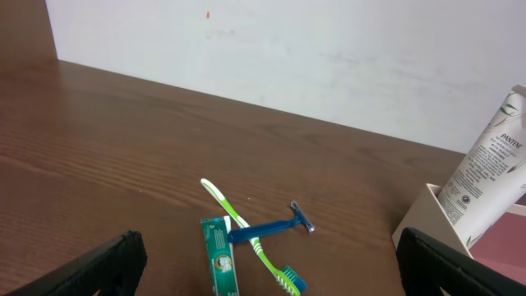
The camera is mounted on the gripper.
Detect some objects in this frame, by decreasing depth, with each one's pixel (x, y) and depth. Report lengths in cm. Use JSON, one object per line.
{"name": "blue razor", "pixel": [244, 234], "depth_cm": 28.6}
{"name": "white box", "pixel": [426, 215], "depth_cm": 27.4}
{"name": "green and white toothbrush", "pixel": [286, 278], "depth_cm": 25.8}
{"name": "green toothpaste box", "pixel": [220, 256], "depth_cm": 25.5}
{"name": "white Pantene bottle", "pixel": [491, 178], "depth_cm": 23.8}

